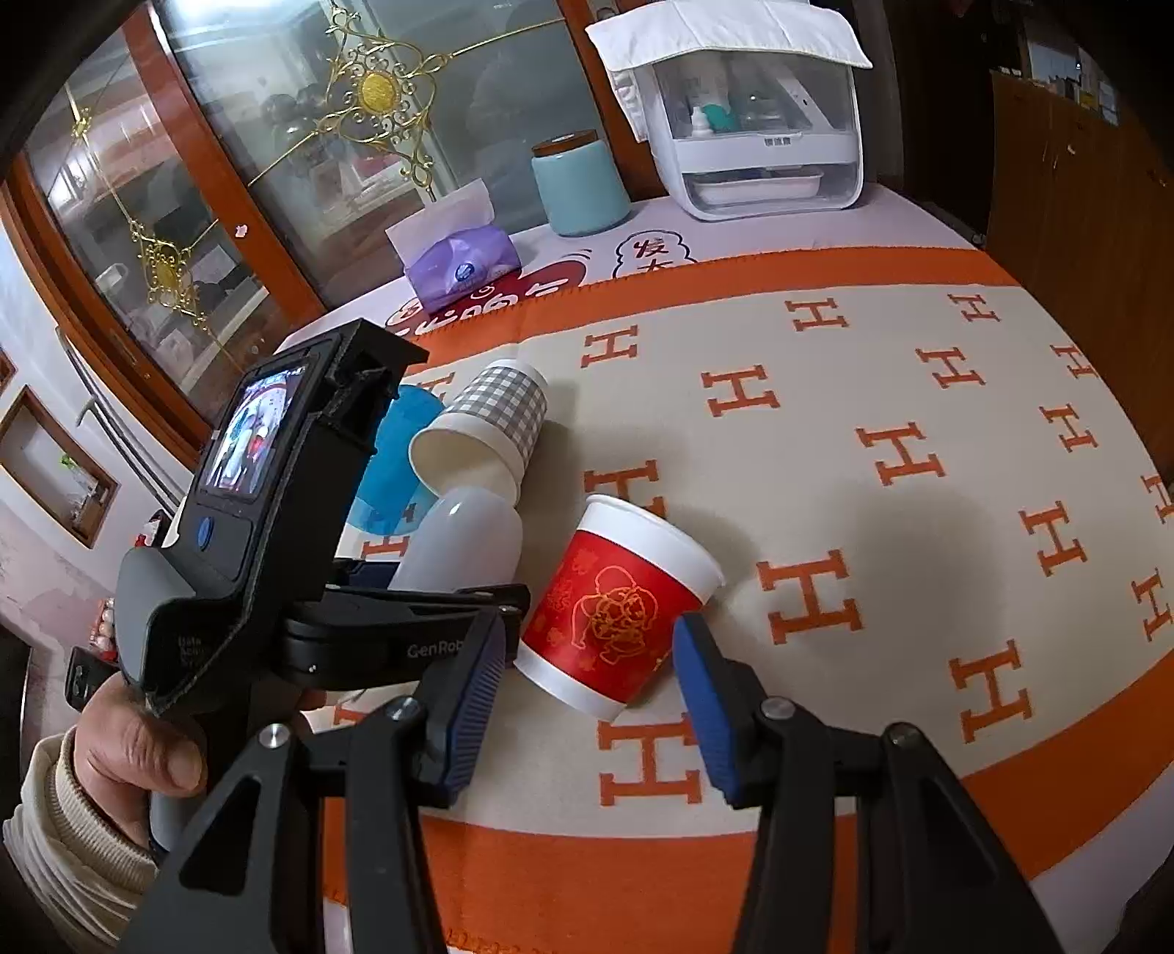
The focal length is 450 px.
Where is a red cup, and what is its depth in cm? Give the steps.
Pixel: (596, 637)
Edges: (565, 701), (666, 522)
Size in the image = √((666 - 565)² + (701 - 522)²) = 206 px
Actual size ≈ 7.7 cm
Distance = focal length × actual size / size in the image = 450 × 7.7 / 206 = 16.8 cm
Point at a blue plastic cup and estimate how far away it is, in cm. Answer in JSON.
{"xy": [389, 485], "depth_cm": 27.1}
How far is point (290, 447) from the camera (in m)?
0.096
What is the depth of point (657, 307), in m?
0.359
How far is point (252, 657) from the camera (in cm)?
8.2
